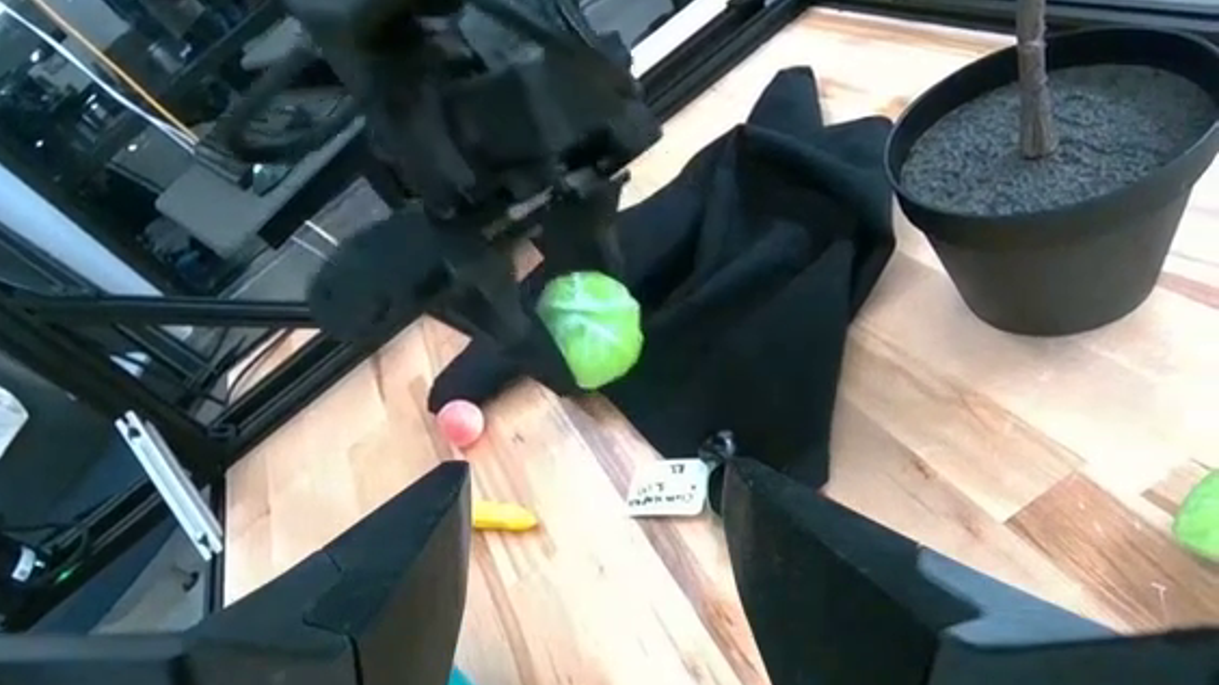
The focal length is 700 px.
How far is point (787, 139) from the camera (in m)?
0.454
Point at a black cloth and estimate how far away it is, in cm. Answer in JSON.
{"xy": [755, 245], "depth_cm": 45.5}
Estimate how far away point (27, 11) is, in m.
3.014
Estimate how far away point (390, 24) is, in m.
0.256
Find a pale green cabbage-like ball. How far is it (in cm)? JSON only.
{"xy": [586, 305], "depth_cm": 30.8}
